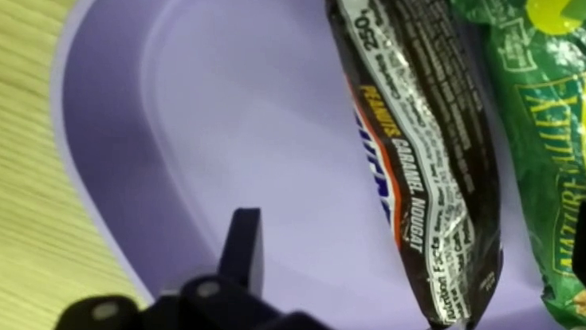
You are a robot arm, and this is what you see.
Looking at the granola bar seen at (560, 89) and point (359, 210), the one further back is point (359, 210).
In camera coordinates, point (72, 292) has a depth of 25cm.
From the look of it, point (83, 100) is 18cm from the camera.
Between point (177, 236) and point (425, 298), the one closer to the camera is point (425, 298).
Point (451, 68) appears at a camera distance of 15cm.
From where the picture was taken, point (14, 83) is about 20cm away.
The segment joining the granola bar seen at (560, 89) and point (425, 298) has a length of 8cm.
